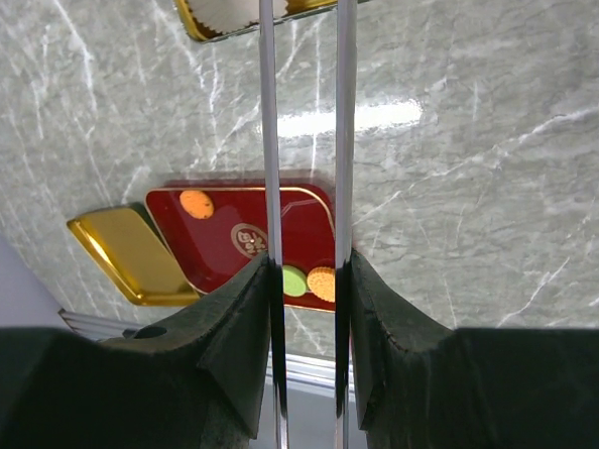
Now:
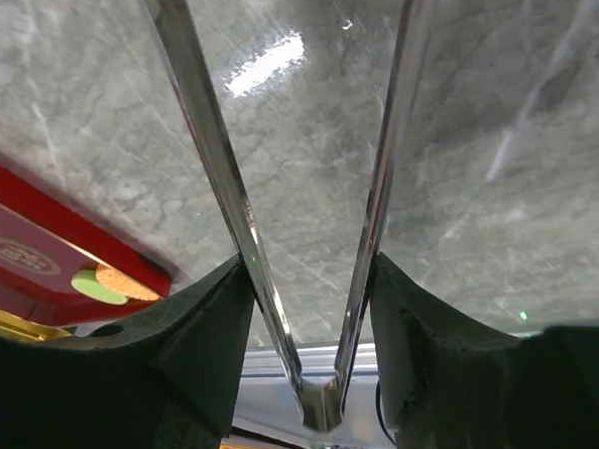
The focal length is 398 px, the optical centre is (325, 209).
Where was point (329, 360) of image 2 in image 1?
hidden
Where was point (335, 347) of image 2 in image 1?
hidden
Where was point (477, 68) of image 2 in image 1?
out of view
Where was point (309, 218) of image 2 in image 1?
[484, 290]
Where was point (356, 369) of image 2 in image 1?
hidden
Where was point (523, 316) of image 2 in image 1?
hidden
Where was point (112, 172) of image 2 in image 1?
[398, 230]
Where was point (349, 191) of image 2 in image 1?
[520, 286]
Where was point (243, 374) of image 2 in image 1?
[298, 380]
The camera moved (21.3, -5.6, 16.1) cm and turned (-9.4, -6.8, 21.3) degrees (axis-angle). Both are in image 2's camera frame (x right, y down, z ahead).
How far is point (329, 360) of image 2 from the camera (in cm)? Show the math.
Match in image 1: hidden, so can't triangulate
Estimated depth ≈ 38.1 cm
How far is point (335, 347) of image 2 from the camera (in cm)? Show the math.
Match in image 1: hidden, so can't triangulate
Estimated depth ≈ 34.9 cm
